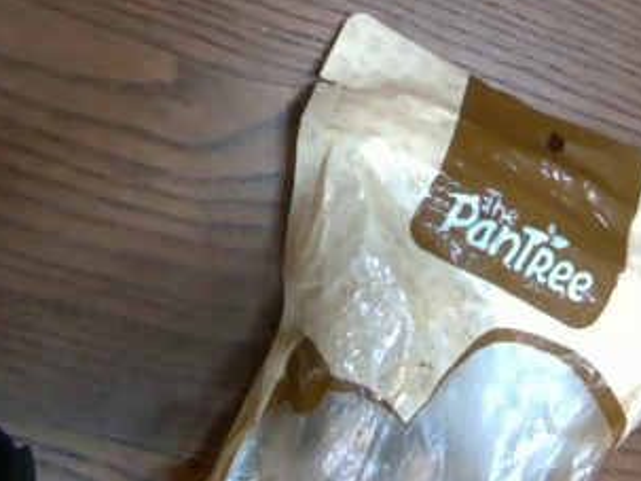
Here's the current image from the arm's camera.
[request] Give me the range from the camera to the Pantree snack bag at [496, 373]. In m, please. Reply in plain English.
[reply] The camera is separated from the Pantree snack bag at [496, 373] by 0.211 m.
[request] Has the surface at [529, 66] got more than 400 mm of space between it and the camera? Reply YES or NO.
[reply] NO.
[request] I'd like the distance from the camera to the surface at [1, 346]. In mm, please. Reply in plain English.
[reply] Seen from the camera, the surface at [1, 346] lies at a depth of 215 mm.
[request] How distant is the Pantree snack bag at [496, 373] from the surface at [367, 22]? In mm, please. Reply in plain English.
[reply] The surface at [367, 22] and the Pantree snack bag at [496, 373] sit about 117 mm from each other.
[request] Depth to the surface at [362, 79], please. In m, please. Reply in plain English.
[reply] The estimated depth of the surface at [362, 79] from the camera is 0.217 m.
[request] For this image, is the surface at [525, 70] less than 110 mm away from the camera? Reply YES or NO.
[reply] NO.
